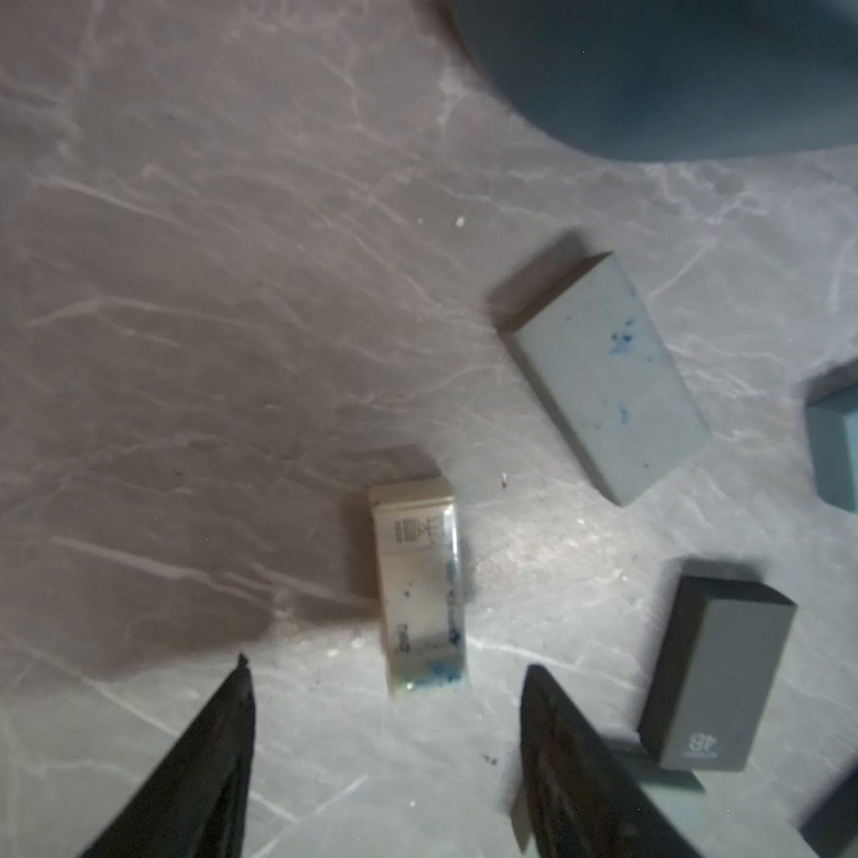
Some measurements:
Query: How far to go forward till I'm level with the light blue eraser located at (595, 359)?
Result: roughly 28 mm
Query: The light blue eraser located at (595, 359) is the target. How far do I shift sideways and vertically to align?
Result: right by 40 mm, up by 55 mm
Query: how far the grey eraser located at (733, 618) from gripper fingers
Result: roughly 82 mm
